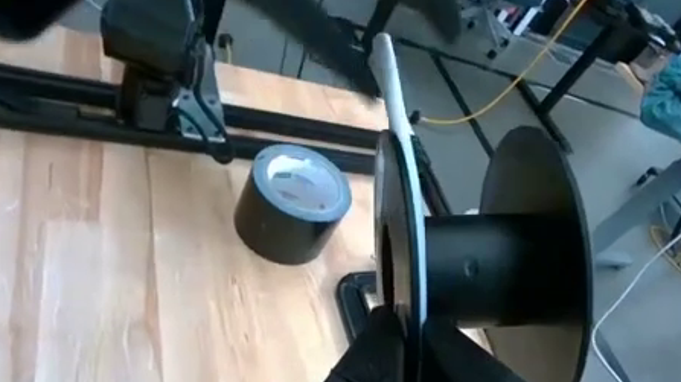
If the disc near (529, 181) and the spool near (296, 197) traded places in a tray, with the spool moving to where the disc is, which way in the image would the spool move, left or right?

Right.

To stop the spool from being pushed sideways into the disc, which side of the spool should a stopper go on, left or right, as the camera sees it?

Right.

If they were matching objects, which would take up fewer pixels in this wrist-camera shot, the disc or the spool?

The spool.

